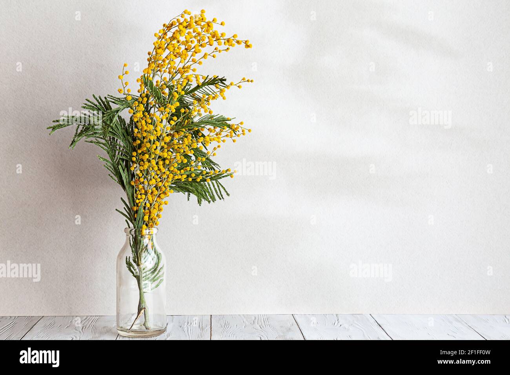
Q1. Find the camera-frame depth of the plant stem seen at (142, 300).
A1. 35.5 in

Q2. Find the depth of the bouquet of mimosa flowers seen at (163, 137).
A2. 34.2 in

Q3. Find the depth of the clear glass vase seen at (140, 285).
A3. 35.3 in

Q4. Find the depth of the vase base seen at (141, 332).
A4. 35.5 in

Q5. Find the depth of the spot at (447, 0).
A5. 39.8 in

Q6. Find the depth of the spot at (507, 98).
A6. 40.1 in

